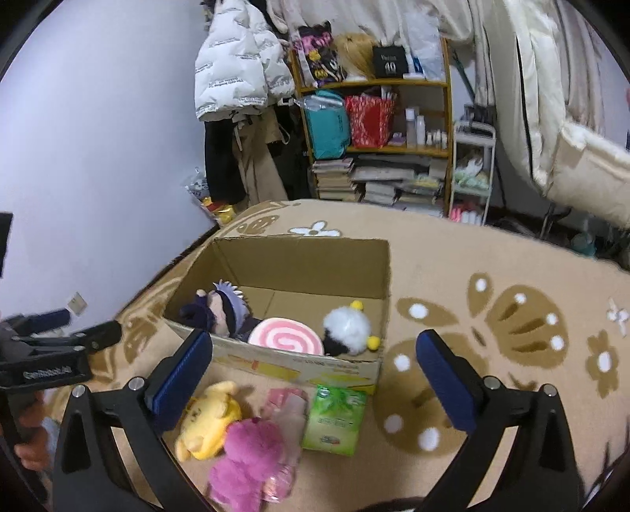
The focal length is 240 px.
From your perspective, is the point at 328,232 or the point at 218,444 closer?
the point at 218,444

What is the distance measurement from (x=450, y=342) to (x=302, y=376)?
191mm

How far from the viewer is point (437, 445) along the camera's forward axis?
176 mm

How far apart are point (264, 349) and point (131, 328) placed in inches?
14.52

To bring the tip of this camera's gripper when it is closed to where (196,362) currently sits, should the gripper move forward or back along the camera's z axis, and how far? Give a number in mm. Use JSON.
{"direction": "back", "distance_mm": 44}

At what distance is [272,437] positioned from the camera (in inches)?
7.03

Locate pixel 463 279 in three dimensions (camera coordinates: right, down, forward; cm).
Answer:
(24.1, 2.9, 34.1)

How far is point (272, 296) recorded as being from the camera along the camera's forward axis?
14.55 inches

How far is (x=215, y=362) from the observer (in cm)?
29.9

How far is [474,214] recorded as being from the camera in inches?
39.42

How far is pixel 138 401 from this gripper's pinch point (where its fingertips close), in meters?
0.096

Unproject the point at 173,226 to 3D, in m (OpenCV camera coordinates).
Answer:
(-0.767, -0.188, 1.152)

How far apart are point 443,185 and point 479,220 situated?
0.826ft

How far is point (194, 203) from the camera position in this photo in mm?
1228

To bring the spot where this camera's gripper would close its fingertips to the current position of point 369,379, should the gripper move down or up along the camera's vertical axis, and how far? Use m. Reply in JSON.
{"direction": "down", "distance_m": 0.073}

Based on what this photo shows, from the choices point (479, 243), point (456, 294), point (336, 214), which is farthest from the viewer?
point (336, 214)

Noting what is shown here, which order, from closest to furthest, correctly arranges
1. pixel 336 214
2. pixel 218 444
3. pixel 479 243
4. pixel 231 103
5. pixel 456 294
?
pixel 218 444 < pixel 456 294 < pixel 479 243 < pixel 336 214 < pixel 231 103

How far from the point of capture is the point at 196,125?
1072 mm

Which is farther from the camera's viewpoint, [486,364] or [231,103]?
[231,103]

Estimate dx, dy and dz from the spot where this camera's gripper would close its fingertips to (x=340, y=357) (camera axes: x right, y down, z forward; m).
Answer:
(0.028, 0.074, 0.134)

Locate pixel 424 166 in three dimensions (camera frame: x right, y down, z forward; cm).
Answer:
(52.3, -45.2, 101.9)

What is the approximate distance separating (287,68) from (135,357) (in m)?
1.151

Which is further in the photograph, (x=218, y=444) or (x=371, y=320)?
(x=371, y=320)

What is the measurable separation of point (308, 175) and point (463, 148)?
80.8 centimetres

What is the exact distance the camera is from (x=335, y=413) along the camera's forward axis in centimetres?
20.8

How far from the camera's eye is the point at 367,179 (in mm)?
1114

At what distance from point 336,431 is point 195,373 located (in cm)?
17.8
